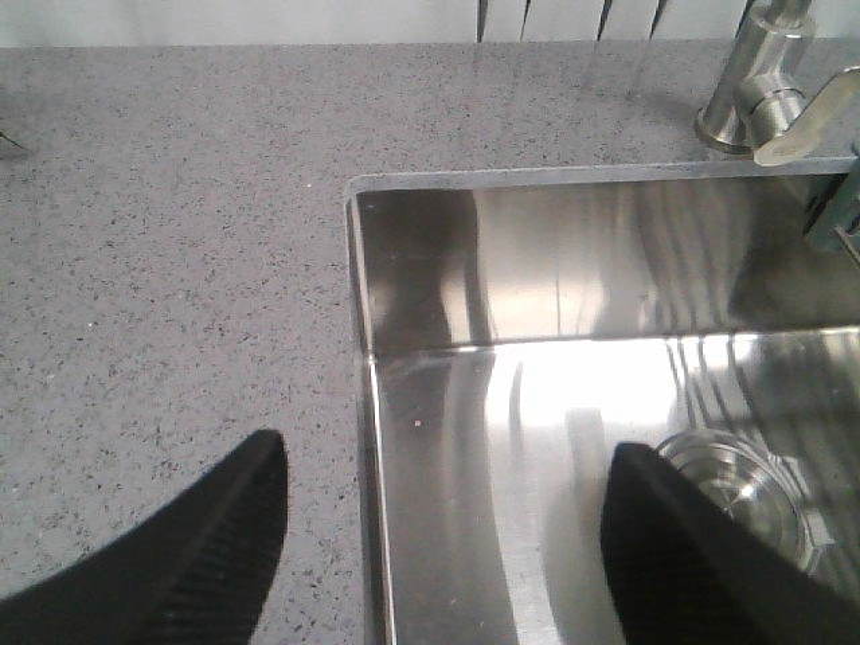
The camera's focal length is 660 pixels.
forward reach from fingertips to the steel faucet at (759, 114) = 0.34 m
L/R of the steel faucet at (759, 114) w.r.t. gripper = Right
